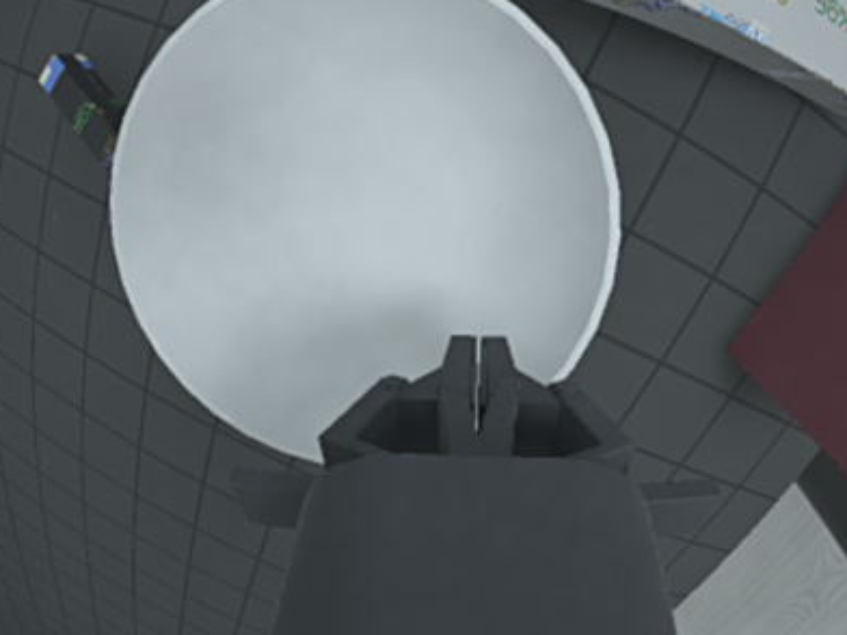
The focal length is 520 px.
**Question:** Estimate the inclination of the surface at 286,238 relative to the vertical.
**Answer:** About 89°.

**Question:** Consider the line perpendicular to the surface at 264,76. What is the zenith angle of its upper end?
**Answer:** About 40°.

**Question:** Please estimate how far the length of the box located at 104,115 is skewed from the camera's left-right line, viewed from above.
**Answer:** About 46°.

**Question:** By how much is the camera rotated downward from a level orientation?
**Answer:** About 67°.

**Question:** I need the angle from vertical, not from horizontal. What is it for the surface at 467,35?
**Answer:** About 38°.

